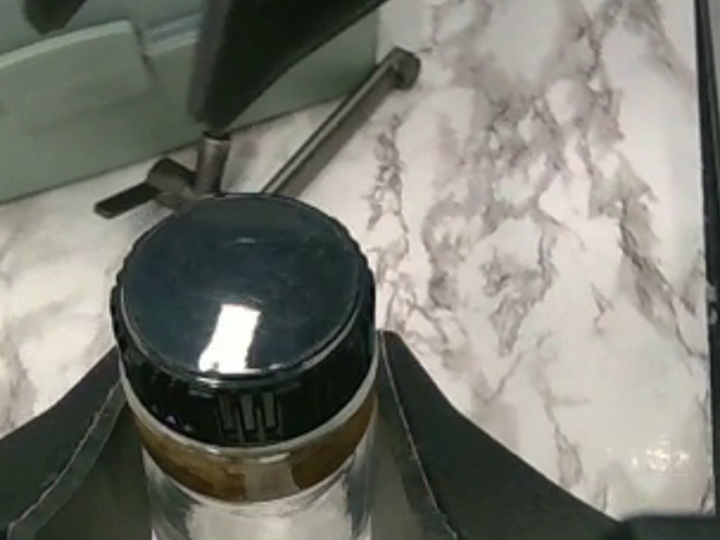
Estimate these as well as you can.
Input: Compared to the surface at (100,503), how much farther from the lens is the surface at (383,74)? Measure in cm. Digits only.
Output: 56.0
Input: How far is the surface at (174,222) from where the picture was taken? Measure in cm. Digits only.
Output: 10.9
Input: Need depth of the surface at (512,34) from the camera. Measure in cm. Digits only.
Output: 70.4
Input: The surface at (215,267) and the surface at (512,34): distance? Measure in cm. Digits only.
Output: 63.7
Input: Based on this photo, what's the distance between the surface at (198,89) and the surface at (100,503)? Measure in cm. Digits only.
Output: 17.0
